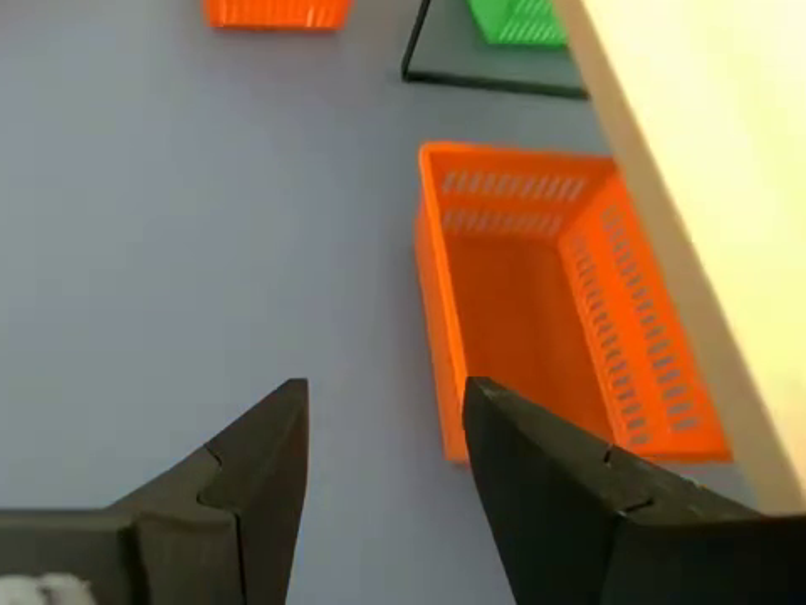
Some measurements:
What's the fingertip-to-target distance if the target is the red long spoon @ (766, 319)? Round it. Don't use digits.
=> not in the image
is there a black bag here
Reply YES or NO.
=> NO
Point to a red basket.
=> (558, 288)
